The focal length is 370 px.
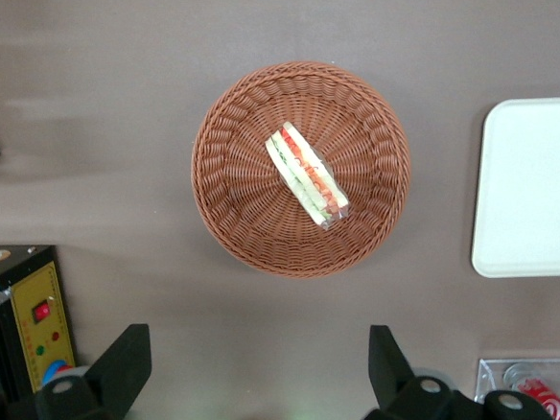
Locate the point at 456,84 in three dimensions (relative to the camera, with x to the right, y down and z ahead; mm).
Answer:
(246, -174, 508)

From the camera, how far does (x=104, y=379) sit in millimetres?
114

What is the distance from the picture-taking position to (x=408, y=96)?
51.6cm

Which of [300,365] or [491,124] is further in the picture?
[300,365]

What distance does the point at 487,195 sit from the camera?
545 millimetres

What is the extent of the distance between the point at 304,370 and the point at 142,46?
22.47 inches

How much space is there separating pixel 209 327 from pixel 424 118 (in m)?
0.47

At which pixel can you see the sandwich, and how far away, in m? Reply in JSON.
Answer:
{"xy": [307, 176], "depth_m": 0.458}

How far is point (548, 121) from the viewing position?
20.18 inches

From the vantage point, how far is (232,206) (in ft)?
1.83

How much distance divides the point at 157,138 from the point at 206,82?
0.11 meters

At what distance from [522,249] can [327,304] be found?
31.6 cm

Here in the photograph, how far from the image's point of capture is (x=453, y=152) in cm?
53.3

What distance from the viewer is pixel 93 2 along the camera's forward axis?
0.51 metres

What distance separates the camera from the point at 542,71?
19.58 inches

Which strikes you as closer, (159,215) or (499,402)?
(499,402)

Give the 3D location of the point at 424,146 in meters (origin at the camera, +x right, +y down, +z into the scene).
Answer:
(0.210, -0.093, 0.533)

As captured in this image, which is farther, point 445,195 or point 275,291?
point 275,291
